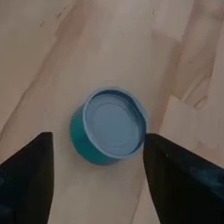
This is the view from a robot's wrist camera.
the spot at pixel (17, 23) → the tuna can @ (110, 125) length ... 14 cm
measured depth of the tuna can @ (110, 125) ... 28 cm
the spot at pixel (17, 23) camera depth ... 30 cm
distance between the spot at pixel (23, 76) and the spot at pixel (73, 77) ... 5 cm
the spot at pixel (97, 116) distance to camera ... 27 cm
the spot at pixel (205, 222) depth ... 7 cm
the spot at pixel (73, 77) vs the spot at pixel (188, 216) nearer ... the spot at pixel (188, 216)
